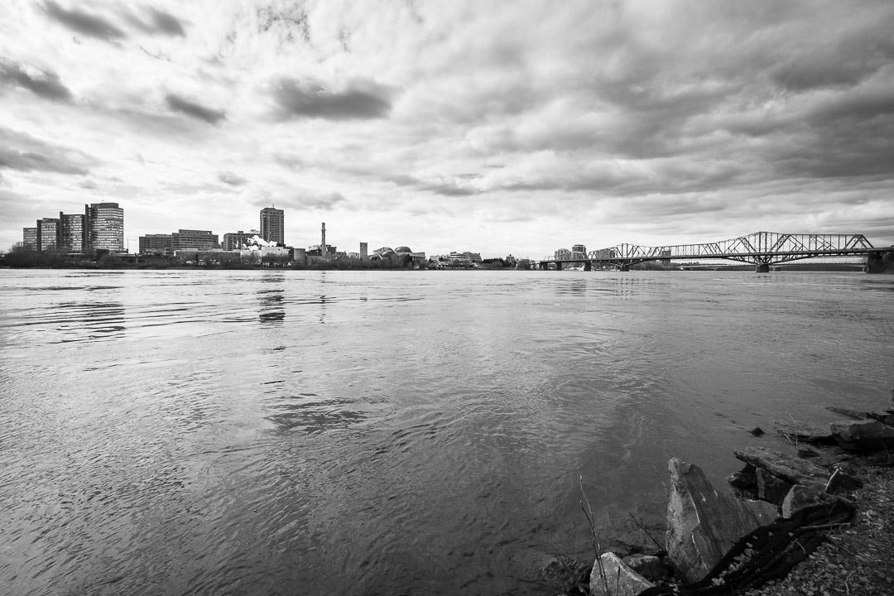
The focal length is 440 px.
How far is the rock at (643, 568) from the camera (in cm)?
360.7
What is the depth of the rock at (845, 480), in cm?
458.6
